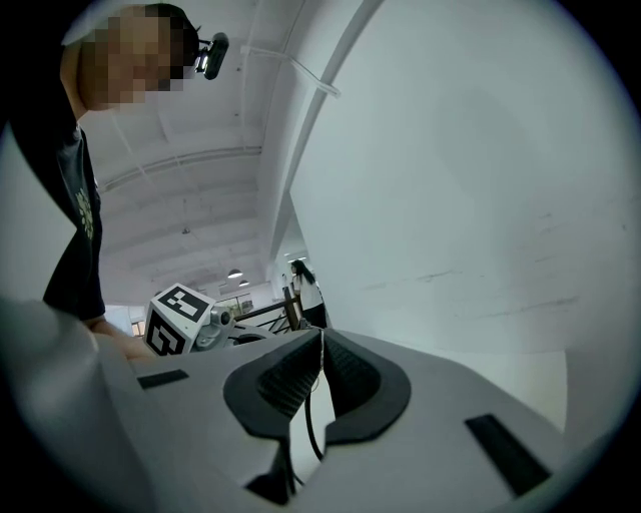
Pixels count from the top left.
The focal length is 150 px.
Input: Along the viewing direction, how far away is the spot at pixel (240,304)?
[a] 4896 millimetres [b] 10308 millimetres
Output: a
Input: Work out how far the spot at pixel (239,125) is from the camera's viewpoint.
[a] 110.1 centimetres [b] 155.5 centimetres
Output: b
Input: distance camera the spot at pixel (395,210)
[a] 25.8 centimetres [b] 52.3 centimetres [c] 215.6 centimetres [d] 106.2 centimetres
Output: b
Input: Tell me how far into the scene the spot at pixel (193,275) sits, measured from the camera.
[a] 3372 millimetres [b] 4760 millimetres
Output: b
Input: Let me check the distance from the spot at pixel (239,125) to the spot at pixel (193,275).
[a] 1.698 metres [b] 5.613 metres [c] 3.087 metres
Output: b
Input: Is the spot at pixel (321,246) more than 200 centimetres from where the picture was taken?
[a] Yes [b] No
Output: b
